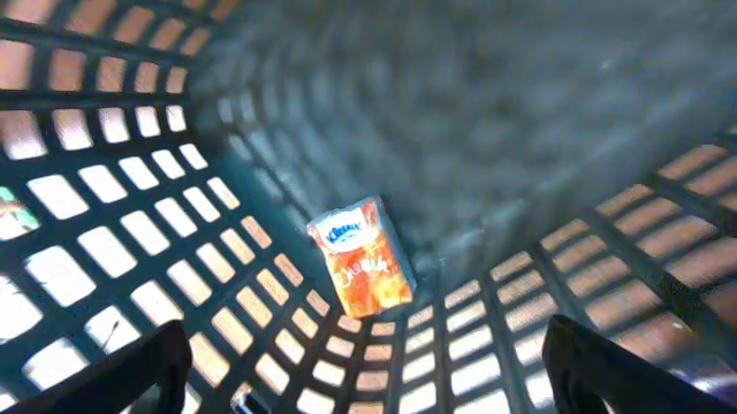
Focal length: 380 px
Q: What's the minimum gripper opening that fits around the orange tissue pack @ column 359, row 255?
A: Just about 5 cm.
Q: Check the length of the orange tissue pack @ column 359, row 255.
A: 8 cm, roughly.
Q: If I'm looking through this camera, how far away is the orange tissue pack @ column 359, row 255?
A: I'd estimate 25 cm.
